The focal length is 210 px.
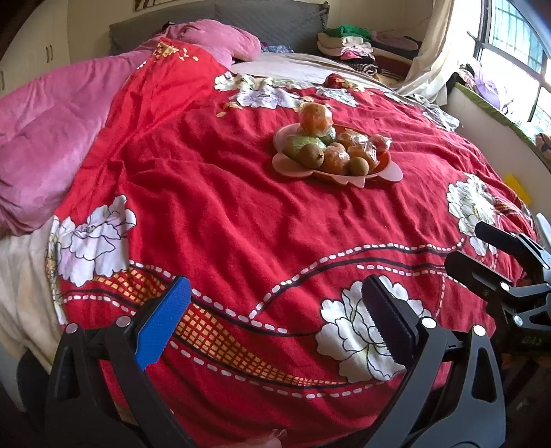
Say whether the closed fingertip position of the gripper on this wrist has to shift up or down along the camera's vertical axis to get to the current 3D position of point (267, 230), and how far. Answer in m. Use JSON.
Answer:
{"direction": "up", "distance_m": 0.027}

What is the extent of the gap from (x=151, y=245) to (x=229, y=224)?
0.069 m

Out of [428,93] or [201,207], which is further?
[428,93]

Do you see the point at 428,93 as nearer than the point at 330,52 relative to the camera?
Yes

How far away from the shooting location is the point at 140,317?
0.066 meters

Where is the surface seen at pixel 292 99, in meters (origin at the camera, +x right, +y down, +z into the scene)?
(0.035, -0.243, 0.379)

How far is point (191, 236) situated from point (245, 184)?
3.14 inches

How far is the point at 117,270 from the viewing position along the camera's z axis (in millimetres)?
137

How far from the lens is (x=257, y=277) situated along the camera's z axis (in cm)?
14.5

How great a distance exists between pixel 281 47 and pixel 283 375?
2070 mm

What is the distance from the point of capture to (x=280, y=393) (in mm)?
105

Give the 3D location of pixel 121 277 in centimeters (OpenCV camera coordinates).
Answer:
(-12.5, 4.7, 13.4)

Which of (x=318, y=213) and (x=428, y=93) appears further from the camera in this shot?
(x=428, y=93)

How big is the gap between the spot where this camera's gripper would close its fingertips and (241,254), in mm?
35

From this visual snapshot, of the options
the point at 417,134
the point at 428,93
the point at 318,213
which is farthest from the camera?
the point at 428,93

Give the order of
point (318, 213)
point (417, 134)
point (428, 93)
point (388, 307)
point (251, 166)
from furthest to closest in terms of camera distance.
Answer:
point (428, 93)
point (417, 134)
point (251, 166)
point (318, 213)
point (388, 307)

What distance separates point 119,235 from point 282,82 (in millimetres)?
553

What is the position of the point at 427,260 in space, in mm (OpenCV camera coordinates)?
(149, 39, 166)

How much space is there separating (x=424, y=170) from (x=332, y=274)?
21.9 centimetres

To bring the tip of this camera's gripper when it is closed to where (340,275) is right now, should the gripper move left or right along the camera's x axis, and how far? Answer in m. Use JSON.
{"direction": "right", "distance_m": 0.051}

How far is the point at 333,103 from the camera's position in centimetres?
37.7

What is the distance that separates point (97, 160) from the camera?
22.0cm

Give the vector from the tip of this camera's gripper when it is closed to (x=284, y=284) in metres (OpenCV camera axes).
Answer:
(0.007, 0.011, 0.016)

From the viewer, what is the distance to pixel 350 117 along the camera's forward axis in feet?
1.135

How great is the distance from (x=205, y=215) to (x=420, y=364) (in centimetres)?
17.0

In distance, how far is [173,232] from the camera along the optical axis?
0.158 meters

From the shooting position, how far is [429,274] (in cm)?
15.6
